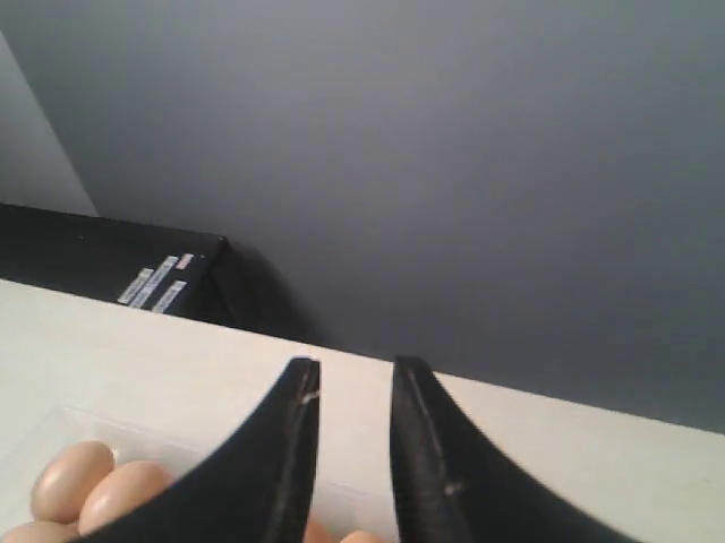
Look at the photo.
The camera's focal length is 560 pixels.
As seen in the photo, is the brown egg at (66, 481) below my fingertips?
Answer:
yes
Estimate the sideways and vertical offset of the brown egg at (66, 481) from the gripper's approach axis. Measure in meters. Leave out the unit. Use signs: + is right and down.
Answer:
[-0.186, 0.194]
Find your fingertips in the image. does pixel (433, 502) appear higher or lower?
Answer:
lower
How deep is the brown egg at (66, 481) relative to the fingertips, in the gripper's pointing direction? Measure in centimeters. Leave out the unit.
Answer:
18.6
